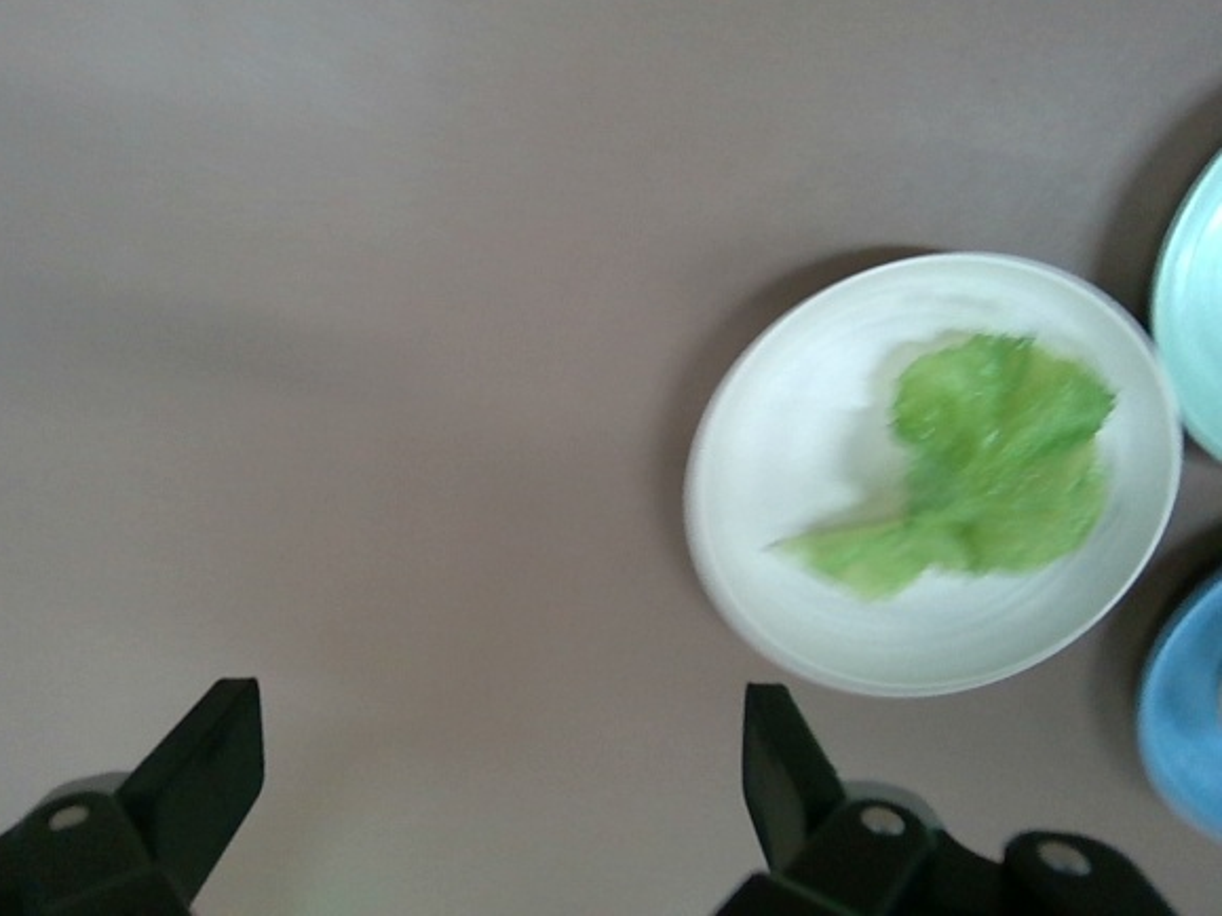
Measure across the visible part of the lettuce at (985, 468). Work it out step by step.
Actual size ~ 13.7 cm
Opposite edges: (899, 589), (1064, 359)
Size in the image = sqrt((1064 - 899)**2 + (589 - 359)**2) = 283 px
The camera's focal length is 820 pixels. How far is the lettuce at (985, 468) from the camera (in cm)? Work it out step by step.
Distance = focal length * actual size / size in the image = 820 * 13.7 / 283 = 39.7 cm
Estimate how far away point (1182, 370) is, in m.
0.374
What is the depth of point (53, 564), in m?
0.463
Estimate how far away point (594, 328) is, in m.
0.403
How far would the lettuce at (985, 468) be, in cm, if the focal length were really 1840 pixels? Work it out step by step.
Distance = focal length * actual size / size in the image = 1840 * 13.7 / 283 = 89.1 cm
